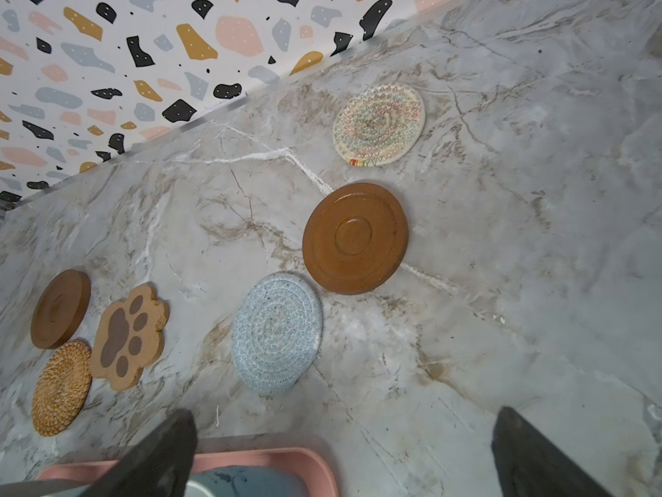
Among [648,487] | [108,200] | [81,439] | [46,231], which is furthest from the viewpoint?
[46,231]

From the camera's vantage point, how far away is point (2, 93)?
0.50m

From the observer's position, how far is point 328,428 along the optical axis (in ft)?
0.85

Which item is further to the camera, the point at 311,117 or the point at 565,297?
the point at 311,117

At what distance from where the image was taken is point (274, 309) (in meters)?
0.32

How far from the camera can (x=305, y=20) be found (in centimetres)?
41.5

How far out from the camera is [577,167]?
0.25 m

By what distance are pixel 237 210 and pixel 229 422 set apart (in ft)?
0.73

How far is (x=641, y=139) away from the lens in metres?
0.23

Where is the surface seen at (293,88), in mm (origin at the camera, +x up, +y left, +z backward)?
(210, 52, -435)

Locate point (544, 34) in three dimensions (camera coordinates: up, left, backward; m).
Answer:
(0.201, -0.215, -0.300)

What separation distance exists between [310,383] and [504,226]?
0.695ft

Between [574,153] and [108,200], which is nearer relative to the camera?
[574,153]

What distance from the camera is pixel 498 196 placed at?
265 millimetres

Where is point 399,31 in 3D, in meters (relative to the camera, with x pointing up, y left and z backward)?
(0.267, -0.091, -0.402)

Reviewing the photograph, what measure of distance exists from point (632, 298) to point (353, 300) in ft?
0.67

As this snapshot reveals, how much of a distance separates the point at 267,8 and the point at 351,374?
42.8 centimetres

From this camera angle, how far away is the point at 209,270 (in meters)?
0.38

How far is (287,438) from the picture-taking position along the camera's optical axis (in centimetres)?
27.1

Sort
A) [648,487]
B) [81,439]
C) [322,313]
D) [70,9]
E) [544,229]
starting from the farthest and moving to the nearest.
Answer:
[70,9] > [81,439] > [322,313] > [544,229] > [648,487]

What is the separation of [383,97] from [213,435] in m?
0.38

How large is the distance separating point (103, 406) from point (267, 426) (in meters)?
0.23
